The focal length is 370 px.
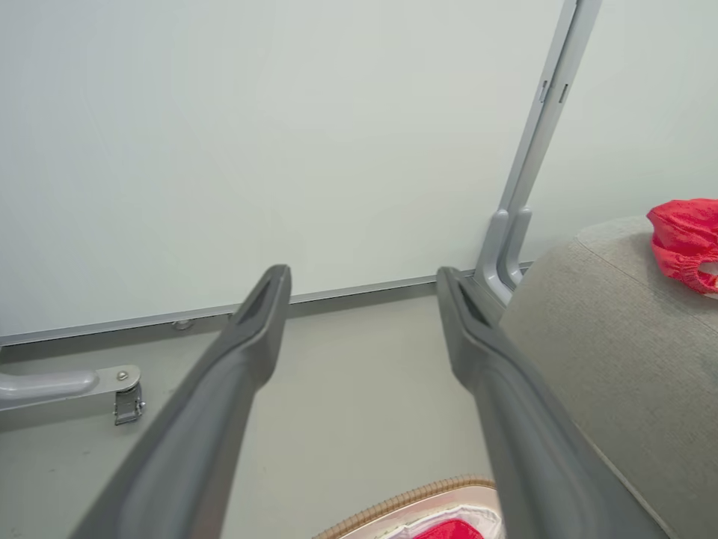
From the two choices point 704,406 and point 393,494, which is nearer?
point 704,406

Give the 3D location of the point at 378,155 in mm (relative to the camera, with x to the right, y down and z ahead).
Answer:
(30, -179, 575)

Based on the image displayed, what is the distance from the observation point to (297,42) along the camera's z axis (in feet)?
1.45

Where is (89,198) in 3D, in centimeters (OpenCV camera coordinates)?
(-34.5, -9.0, 45.4)

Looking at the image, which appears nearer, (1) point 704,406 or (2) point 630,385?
(1) point 704,406

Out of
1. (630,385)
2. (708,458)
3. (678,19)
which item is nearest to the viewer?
(708,458)

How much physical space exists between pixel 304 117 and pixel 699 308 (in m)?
0.51

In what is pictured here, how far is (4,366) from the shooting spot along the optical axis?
0.54 metres

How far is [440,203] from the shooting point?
67.8 cm

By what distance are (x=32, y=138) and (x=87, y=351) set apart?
35.9 cm

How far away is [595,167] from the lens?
75.6cm

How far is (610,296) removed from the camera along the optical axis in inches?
17.12

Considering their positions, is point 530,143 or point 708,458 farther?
point 530,143

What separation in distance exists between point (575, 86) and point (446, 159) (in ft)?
0.88

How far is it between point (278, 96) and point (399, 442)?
0.51m

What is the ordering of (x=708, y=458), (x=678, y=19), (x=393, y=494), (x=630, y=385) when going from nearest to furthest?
(x=708, y=458)
(x=630, y=385)
(x=393, y=494)
(x=678, y=19)

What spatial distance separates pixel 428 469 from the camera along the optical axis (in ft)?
1.70

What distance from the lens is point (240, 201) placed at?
0.53m

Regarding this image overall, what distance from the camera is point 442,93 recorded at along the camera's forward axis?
55.5 centimetres

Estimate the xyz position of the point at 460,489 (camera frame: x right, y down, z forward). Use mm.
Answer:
(103, 224, 378)

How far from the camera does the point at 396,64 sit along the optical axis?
1.654 ft

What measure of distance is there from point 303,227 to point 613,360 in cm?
45.5

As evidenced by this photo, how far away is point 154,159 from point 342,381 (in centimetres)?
43.6
